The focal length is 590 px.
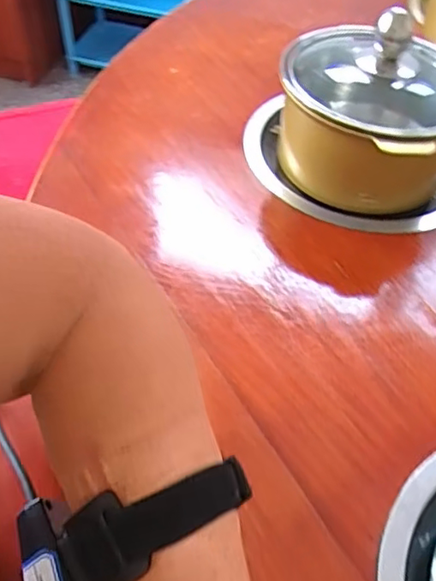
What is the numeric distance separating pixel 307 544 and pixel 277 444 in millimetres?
60

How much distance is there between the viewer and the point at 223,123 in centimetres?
56.7

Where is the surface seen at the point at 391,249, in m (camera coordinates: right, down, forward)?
(0.140, -0.033, 0.470)

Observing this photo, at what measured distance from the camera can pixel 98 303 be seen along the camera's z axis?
0.824 feet

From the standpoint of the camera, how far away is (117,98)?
0.573m

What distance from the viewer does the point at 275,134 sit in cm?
56.2

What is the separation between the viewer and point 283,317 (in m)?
0.417

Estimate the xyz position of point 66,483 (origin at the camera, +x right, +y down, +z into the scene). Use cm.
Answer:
(-6.3, 8.0, 24.8)

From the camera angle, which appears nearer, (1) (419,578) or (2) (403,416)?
(1) (419,578)

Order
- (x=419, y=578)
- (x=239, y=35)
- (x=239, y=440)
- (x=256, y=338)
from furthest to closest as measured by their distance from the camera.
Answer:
(x=239, y=35), (x=256, y=338), (x=239, y=440), (x=419, y=578)

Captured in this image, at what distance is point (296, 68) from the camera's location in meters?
0.511

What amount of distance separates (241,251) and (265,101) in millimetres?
219

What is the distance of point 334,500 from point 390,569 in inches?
1.79

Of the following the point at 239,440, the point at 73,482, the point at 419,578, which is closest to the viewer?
the point at 73,482

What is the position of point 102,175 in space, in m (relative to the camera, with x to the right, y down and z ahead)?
(-0.098, -0.098, 0.508)

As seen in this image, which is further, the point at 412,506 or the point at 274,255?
the point at 274,255

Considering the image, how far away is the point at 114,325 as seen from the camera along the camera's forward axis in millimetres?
253

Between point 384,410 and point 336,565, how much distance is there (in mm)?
103

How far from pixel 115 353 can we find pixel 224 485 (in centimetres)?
7.5

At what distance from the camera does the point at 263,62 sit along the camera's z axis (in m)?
0.665

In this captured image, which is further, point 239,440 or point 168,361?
point 239,440

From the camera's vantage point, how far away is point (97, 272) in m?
0.256

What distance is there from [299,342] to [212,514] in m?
0.179
